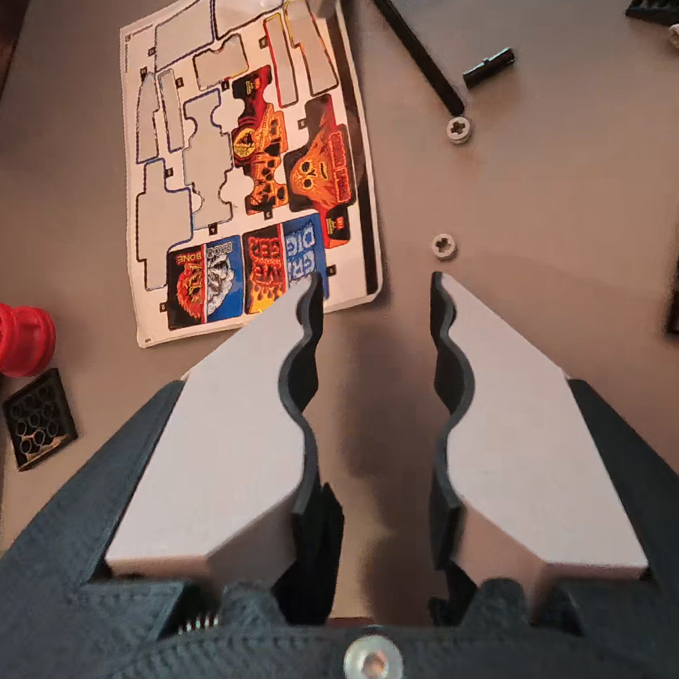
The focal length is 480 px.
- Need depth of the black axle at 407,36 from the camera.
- 160 mm
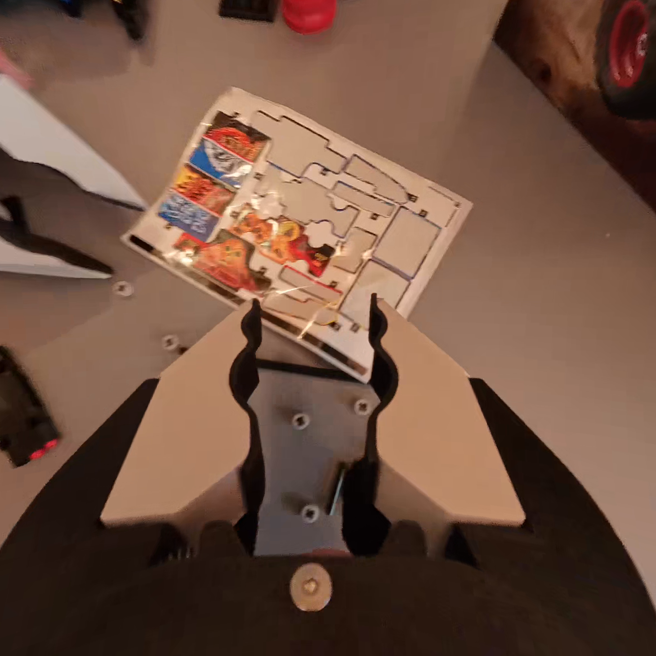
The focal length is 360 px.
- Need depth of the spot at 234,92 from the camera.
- 200 mm
